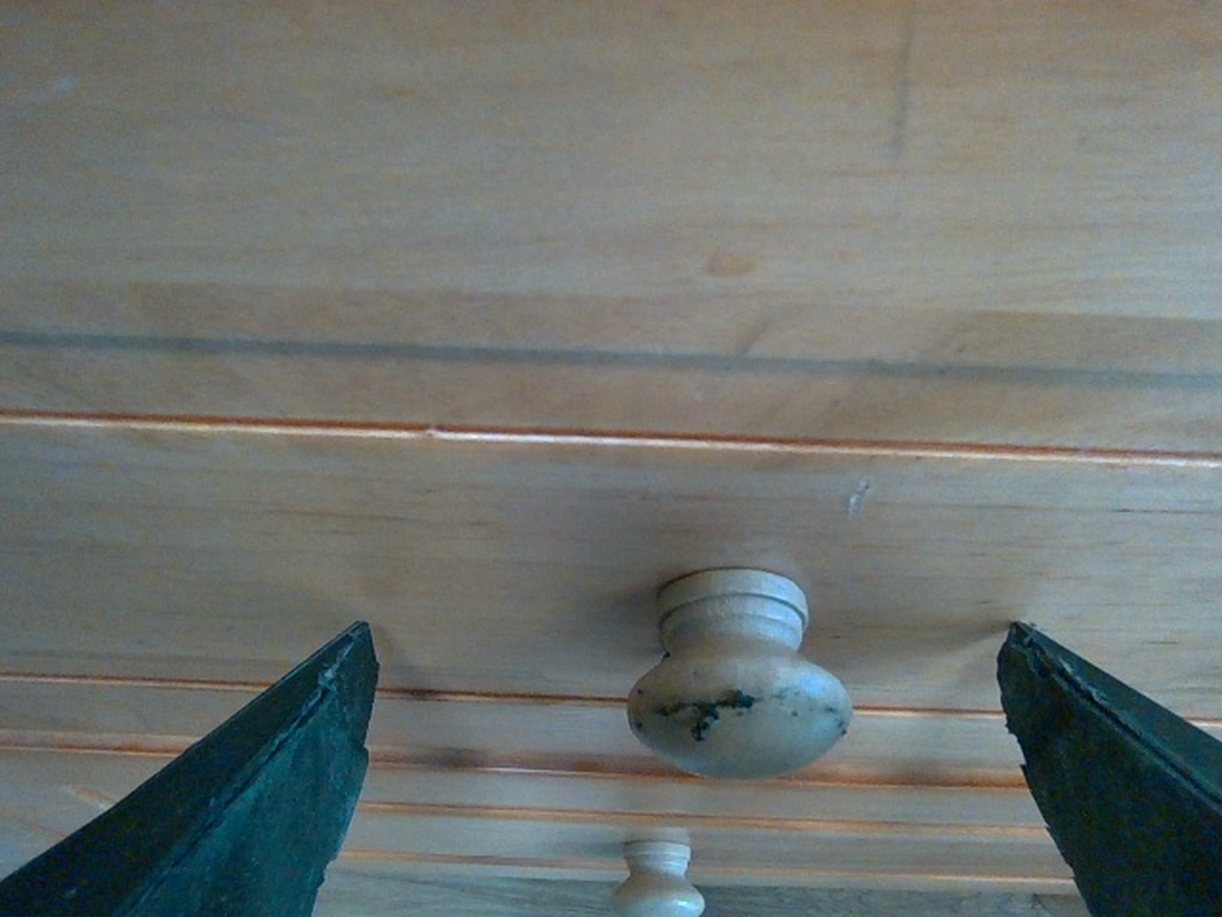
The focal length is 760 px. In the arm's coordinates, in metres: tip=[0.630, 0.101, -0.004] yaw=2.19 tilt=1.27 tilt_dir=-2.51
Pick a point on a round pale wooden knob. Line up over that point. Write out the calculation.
Round pale wooden knob: pixel (655, 889)
Going straight down, the gripper lands at: (672, 638)
Gap right in the picture ≈ 0.003 m
Gap up in the picture ≈ 0.005 m (measured in the arm's xy plane; from this camera angle, the point appears below the landing spot)
Picture right, in the arm's axes = (cos(yaw), sin(yaw)) = (cos(2.19), sin(2.19)) = (-0.580, 0.814)
Picture up, in the arm's axes = (-sin(yaw), cos(yaw)) = (-0.814, -0.580)
Move = gap right × picture right + gap up × picture up = 0.003 × (-0.580, 0.814) + 0.005 × (-0.814, -0.580) = (-0.006, 0.000) m
Target = tip + move = (0.630, 0.101) + (-0.006, 0.000) = (0.624, 0.101) m
Length of the move = √((-0.006)² + 0.000²) = 0.006 m
Lined up before the move (within 0.02 m)? 0.006 < 0.02, so yes
